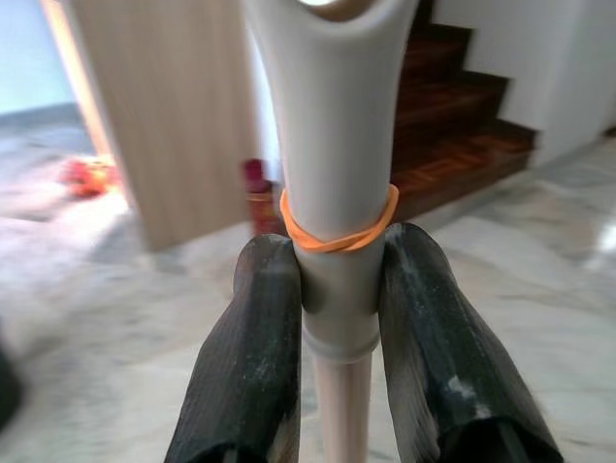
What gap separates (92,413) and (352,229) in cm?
107.1

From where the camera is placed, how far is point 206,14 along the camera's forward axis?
1.070 metres

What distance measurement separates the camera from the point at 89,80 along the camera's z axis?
104.9cm

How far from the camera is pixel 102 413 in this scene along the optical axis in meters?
0.918

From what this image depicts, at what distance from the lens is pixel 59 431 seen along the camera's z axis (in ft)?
2.935

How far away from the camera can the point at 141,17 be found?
1.007m

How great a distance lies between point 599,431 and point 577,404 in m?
0.061

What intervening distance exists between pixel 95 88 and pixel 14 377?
73.3cm

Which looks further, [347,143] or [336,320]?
[336,320]

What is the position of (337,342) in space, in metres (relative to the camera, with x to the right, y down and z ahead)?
(0.007, 0.028, 0.100)

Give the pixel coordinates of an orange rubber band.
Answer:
(334, 244)

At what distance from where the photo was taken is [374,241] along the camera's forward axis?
0.077 metres

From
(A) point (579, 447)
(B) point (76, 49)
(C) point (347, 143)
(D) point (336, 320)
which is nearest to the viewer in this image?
(C) point (347, 143)

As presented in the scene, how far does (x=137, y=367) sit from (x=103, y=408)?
0.369 feet

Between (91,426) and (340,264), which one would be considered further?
(91,426)

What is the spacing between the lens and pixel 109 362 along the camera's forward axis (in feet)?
3.331

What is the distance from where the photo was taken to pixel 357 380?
0.116 m

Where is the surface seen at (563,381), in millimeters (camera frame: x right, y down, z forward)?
(616, 363, 949)
